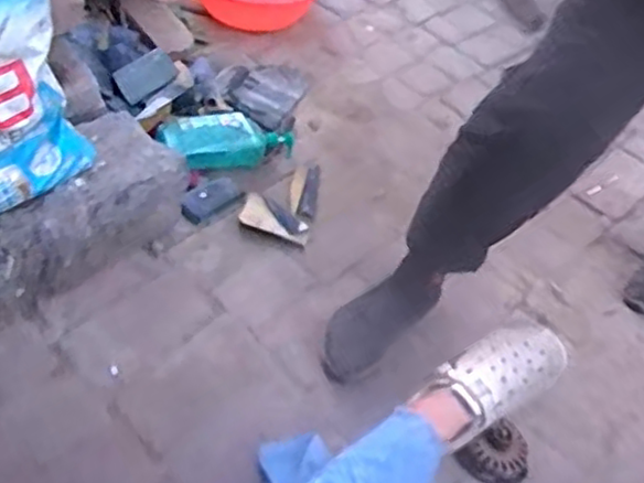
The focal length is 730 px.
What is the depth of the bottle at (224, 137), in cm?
150.7
